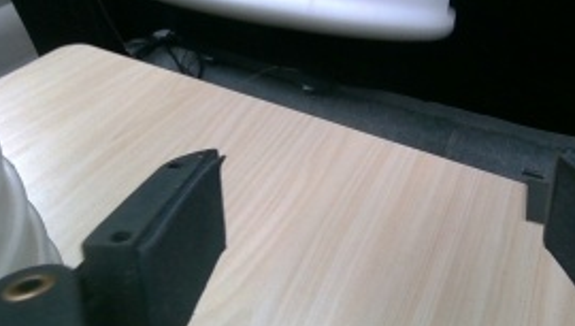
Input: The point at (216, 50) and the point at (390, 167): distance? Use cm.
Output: 141.0 centimetres.
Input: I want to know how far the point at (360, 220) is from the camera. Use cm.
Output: 34.3 centimetres.
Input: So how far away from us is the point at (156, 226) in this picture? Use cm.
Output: 7.3 centimetres.
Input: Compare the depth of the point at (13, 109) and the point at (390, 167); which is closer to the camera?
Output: The point at (390, 167).
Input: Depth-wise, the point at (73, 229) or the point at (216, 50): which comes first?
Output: The point at (73, 229).
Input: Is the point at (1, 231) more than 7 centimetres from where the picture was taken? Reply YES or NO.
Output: YES.
